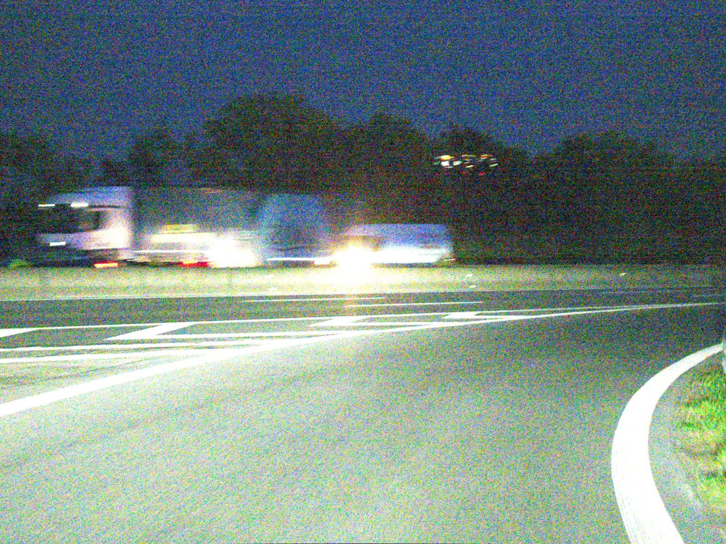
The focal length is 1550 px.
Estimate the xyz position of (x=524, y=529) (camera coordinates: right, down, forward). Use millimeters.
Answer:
(902, 1426, 8687)

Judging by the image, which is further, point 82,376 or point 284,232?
point 284,232

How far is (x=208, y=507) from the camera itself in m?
9.04

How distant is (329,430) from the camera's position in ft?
42.4

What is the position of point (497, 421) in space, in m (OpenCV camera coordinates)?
(1.25, 1.38, 14.42)

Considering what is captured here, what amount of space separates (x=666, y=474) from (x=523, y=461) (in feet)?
3.46

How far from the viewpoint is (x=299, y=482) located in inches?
398

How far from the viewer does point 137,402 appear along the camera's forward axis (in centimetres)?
1422

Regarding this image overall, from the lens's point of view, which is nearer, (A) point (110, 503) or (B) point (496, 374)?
(A) point (110, 503)

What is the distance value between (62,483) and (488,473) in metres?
3.03

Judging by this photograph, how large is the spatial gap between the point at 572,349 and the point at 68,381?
10.1m

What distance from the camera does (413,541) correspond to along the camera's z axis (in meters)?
8.21

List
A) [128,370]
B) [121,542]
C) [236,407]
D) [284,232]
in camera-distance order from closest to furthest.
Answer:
[121,542] → [236,407] → [128,370] → [284,232]

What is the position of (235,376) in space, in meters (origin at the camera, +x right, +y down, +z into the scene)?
(-1.42, 1.16, 17.38)

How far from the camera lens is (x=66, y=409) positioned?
1348 centimetres

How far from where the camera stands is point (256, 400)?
14.9 metres

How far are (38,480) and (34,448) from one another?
5.00 feet

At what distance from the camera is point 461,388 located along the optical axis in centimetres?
1713

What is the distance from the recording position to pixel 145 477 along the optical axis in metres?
10.00

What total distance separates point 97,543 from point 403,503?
7.58ft

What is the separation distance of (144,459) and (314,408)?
398 cm

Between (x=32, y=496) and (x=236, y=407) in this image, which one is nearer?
(x=32, y=496)

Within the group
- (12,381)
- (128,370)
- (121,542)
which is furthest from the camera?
(128,370)
